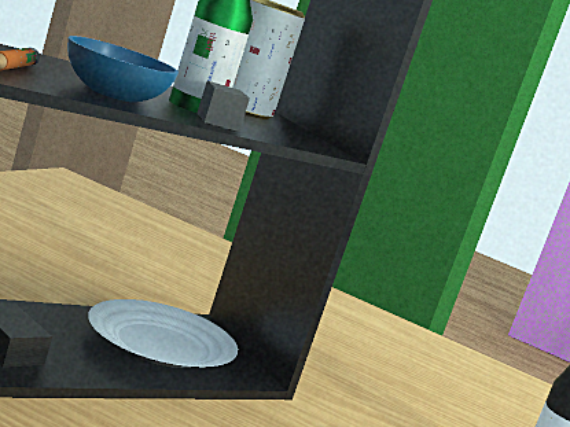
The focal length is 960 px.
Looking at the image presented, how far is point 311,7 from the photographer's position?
1.13 metres

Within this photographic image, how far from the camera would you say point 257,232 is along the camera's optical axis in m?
1.16

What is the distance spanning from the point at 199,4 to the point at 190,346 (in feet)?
1.24

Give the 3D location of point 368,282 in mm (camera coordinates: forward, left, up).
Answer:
(2067, -180, -148)

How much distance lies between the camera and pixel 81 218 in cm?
147.5

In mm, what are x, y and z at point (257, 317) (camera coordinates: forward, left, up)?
(1133, 32, -122)

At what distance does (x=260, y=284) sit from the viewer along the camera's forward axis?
1138mm

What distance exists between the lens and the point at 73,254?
131.5 centimetres

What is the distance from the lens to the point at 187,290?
131.6 cm

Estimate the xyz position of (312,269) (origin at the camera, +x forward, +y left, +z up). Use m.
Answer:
(1.058, -0.030, -0.062)

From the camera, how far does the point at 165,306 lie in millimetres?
1153

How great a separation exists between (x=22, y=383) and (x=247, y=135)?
309 millimetres

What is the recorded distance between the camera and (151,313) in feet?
3.73

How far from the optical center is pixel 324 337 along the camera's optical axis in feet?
4.28
